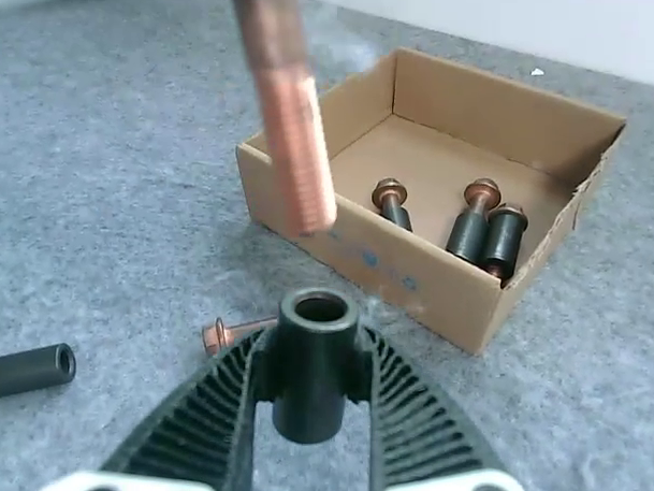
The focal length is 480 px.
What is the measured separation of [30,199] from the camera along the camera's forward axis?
12.20 inches

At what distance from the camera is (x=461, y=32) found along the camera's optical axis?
1.475 ft

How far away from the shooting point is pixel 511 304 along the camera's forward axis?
218mm

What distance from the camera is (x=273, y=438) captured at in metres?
0.197

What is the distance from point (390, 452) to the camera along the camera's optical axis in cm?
8.4

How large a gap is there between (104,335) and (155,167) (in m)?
0.133

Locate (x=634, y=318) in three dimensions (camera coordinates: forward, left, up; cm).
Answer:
(22.7, -14.6, -3.5)

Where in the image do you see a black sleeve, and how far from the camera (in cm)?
(309, 364), 10.8 cm

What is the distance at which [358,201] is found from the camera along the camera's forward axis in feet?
0.955

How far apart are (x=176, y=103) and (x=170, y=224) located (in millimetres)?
142

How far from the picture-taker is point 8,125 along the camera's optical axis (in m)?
0.374

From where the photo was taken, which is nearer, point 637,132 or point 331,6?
point 637,132

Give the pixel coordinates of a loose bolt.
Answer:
(230, 332)

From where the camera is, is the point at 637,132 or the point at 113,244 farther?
the point at 637,132

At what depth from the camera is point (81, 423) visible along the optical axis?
205 mm

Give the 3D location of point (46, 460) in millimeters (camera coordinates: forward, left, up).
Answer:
(196, 111, -85)

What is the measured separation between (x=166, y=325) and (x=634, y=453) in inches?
8.19

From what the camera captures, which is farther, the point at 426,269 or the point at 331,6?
the point at 331,6

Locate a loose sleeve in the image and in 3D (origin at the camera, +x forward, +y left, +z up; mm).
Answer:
[28, 371], at (209, 126, -53)

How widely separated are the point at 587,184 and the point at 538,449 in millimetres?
120
